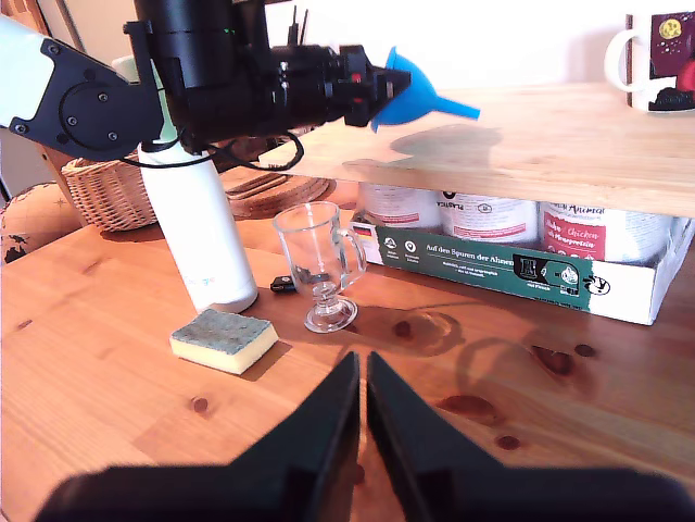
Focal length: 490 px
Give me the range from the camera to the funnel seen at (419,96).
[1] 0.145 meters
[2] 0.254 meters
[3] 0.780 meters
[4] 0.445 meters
4
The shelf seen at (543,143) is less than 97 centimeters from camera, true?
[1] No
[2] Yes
2
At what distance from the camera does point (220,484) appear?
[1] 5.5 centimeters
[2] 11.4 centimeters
1
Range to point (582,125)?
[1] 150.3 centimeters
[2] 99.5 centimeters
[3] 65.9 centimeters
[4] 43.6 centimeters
4
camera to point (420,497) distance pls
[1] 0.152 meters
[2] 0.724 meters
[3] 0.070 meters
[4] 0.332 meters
3
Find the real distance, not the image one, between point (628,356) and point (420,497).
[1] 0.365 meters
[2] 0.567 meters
1
